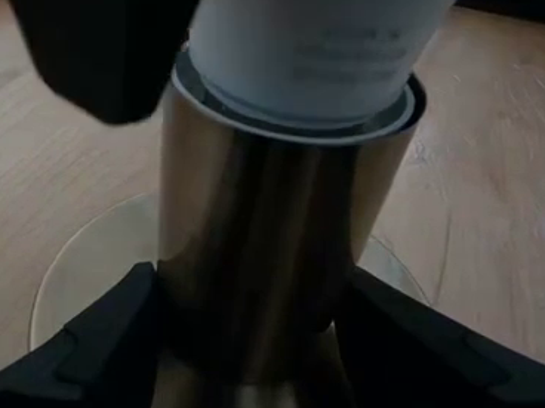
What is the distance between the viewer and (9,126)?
7.15 inches

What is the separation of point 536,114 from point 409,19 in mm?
223

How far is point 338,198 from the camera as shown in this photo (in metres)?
0.07

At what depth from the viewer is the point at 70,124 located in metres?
0.19

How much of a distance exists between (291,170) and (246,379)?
0.06 metres

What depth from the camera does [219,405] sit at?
0.332 ft

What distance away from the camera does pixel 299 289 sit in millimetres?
85

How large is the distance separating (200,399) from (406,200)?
0.11 metres

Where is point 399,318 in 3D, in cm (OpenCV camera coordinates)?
(2.0, 1.9, 8.1)

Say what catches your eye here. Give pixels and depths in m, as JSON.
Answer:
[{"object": "brushed-metal socket stem", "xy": [280, 229], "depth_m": 0.075}]

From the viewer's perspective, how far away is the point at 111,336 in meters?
0.07

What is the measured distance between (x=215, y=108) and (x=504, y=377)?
0.05m

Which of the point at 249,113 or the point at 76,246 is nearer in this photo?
the point at 249,113

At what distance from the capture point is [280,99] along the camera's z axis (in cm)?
6.5

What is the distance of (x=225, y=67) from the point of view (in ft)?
0.21

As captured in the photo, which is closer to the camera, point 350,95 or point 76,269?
point 350,95

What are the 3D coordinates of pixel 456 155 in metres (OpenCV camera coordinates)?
(0.075, -0.020, 0.212)

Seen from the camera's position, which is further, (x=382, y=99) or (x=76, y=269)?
(x=76, y=269)
